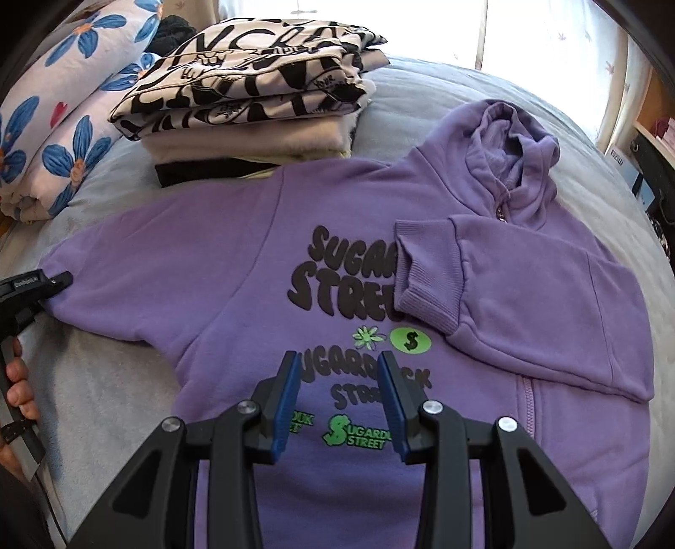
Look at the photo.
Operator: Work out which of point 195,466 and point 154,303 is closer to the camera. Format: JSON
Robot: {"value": "point 195,466"}
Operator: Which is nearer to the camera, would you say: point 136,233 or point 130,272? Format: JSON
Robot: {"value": "point 130,272"}
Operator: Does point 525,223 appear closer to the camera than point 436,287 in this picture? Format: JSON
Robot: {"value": false}
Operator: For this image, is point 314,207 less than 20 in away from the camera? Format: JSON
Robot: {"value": true}
